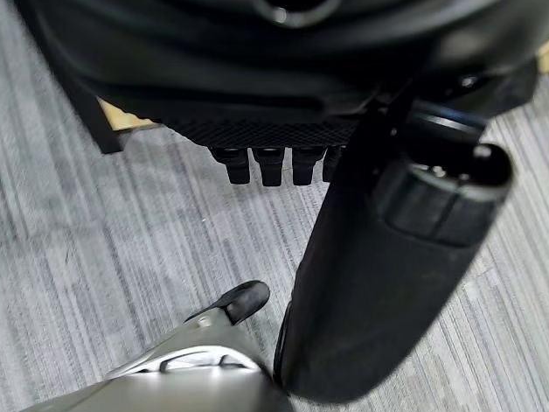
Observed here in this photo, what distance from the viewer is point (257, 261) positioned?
615mm

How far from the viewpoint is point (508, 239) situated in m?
0.84

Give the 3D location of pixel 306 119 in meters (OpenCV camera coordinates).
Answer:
(0.008, -0.020, 0.064)

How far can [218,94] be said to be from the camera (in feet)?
0.18

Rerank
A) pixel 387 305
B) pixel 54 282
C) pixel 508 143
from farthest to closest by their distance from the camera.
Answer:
1. pixel 508 143
2. pixel 54 282
3. pixel 387 305

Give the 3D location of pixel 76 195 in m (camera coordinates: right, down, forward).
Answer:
(-0.408, -0.021, 0.571)

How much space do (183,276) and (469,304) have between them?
0.78 meters

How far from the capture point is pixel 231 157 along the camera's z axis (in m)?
0.12

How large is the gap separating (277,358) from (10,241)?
682mm

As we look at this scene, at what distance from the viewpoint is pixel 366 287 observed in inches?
2.08

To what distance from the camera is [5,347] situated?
1.657 feet

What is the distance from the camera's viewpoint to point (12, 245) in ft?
1.76

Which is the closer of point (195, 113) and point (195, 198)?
point (195, 113)

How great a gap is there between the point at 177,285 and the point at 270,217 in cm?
25.6

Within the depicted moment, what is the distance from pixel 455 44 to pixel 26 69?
2.745 feet

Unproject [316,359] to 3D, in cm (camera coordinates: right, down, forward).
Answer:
(1.1, 4.0, 6.8)

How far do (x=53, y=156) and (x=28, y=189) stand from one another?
3.21 inches

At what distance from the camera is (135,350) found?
1.771 ft

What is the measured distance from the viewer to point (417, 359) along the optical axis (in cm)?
63.8

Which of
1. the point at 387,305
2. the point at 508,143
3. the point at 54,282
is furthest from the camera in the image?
the point at 508,143

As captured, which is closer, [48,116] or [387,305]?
[387,305]

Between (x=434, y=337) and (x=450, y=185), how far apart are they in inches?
32.07
